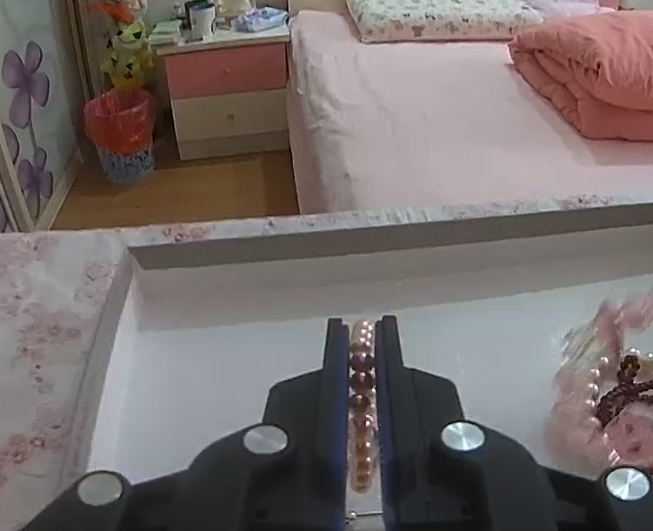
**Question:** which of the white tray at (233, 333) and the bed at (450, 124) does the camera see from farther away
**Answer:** That's the bed.

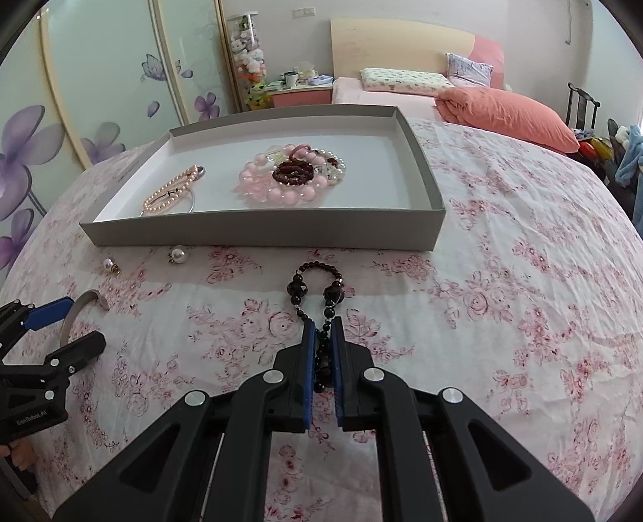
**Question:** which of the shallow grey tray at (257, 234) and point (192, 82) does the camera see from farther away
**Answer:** That's point (192, 82).

